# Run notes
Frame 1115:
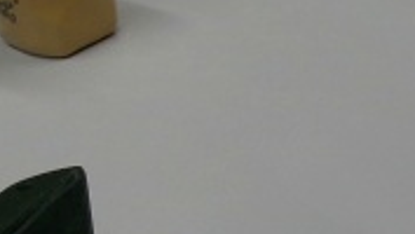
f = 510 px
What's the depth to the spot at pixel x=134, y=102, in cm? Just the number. 28.9
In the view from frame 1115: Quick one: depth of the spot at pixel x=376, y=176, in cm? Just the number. 21.2
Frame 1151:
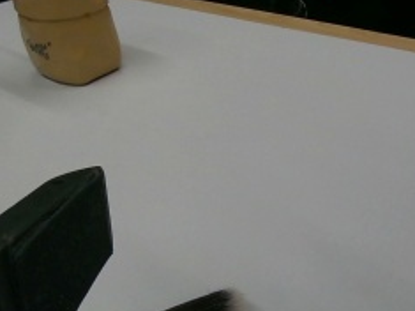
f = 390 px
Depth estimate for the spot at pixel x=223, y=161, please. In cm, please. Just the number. 24.9
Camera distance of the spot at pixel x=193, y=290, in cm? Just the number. 17.4
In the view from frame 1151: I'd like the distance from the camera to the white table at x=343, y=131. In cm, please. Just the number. 26.4
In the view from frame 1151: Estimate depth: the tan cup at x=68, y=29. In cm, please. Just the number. 32.8
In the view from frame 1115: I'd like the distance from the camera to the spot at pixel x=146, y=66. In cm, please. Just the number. 32.3
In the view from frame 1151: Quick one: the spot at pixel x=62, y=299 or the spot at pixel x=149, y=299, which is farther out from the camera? spot at pixel x=149, y=299
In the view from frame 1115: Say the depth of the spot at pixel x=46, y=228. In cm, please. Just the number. 7.8
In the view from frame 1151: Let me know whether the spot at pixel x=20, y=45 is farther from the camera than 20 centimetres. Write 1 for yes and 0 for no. 1
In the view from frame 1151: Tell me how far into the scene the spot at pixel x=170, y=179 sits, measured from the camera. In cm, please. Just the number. 23.9
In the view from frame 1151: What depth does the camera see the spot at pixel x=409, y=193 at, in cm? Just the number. 20.8
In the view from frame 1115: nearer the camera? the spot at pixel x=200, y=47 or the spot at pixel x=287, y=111 spot at pixel x=287, y=111
